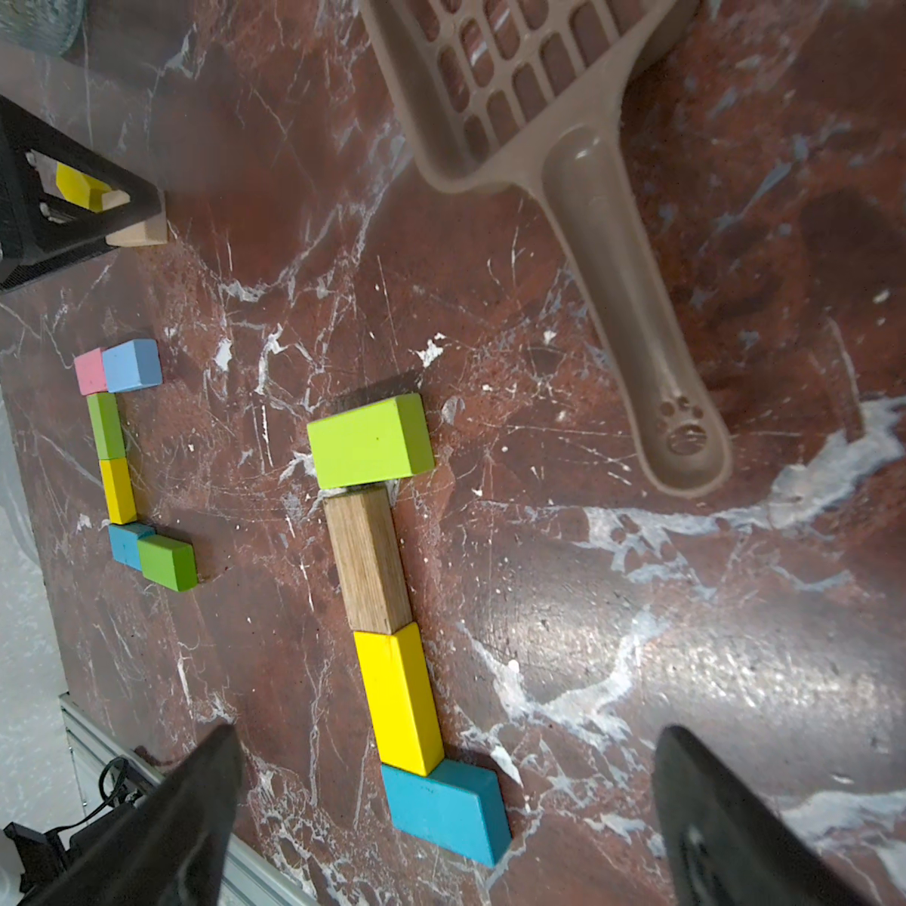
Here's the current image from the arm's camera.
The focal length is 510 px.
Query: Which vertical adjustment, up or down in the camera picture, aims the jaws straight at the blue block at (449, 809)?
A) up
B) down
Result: B)
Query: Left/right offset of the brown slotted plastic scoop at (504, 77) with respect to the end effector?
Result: 0.017 metres right
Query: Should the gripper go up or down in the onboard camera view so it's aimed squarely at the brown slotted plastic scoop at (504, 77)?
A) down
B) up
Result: B)
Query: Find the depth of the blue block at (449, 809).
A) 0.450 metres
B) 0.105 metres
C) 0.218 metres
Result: C)
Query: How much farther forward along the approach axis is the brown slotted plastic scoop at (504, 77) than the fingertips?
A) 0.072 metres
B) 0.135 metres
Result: B)
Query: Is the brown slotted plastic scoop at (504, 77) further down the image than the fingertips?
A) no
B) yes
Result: A)
